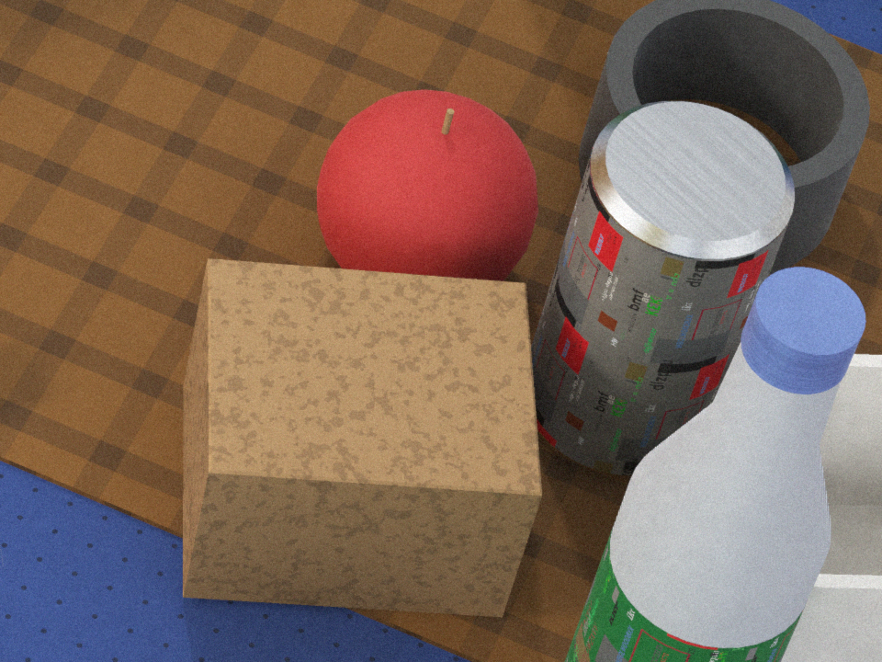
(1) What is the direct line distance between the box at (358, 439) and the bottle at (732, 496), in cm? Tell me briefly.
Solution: Best guess: 16 centimeters.
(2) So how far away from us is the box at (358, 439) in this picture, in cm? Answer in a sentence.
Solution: I'd say 111 centimeters.
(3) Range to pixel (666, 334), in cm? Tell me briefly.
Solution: Close to 114 centimeters.
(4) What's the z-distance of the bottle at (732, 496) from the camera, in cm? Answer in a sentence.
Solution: It's 99 centimeters away.
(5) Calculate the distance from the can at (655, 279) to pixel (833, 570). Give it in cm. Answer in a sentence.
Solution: It comes to 13 centimeters.
